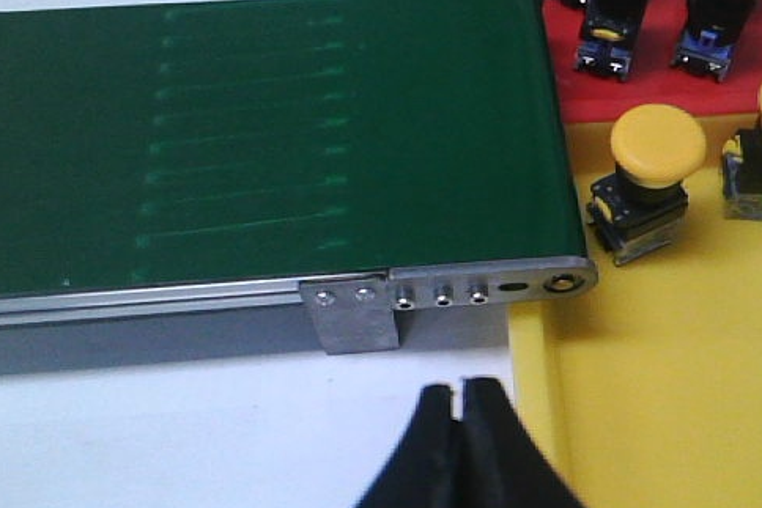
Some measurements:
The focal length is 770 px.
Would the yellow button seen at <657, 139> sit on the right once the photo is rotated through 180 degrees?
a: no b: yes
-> a
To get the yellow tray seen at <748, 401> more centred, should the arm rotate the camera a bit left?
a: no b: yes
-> a
